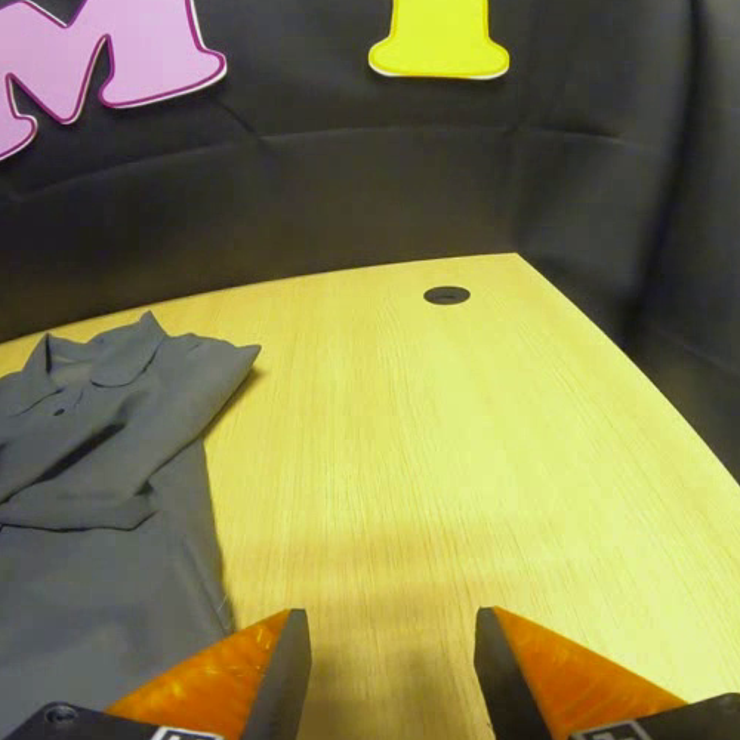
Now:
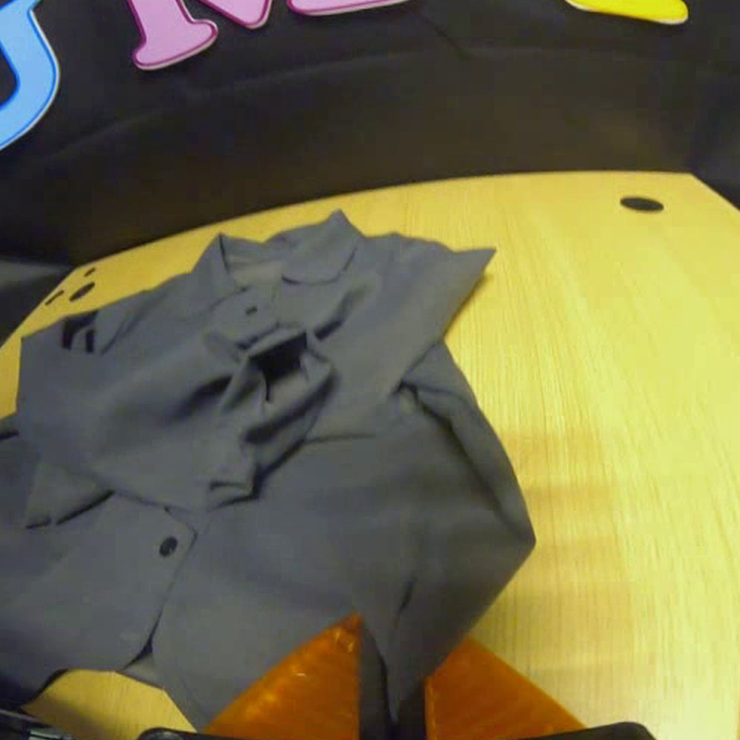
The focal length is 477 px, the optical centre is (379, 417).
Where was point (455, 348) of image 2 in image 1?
[209, 448]
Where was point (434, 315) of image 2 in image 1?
[192, 413]
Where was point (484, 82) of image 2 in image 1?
[286, 176]
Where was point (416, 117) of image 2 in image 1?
[222, 217]
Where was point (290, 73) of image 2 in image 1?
[99, 173]
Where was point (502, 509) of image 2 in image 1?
[211, 614]
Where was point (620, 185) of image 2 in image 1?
[432, 275]
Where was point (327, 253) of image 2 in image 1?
[130, 355]
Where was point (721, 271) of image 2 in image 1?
[511, 349]
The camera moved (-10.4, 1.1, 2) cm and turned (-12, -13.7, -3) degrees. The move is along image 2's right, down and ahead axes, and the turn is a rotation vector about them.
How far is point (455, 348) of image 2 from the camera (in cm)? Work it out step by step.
Same point in image 1: (209, 448)
Lens distortion: too large to triangulate
Depth ≈ 36.9 cm
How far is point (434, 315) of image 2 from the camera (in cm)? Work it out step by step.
Same point in image 1: (192, 413)
Lens distortion: too large to triangulate
Depth ≈ 35.9 cm
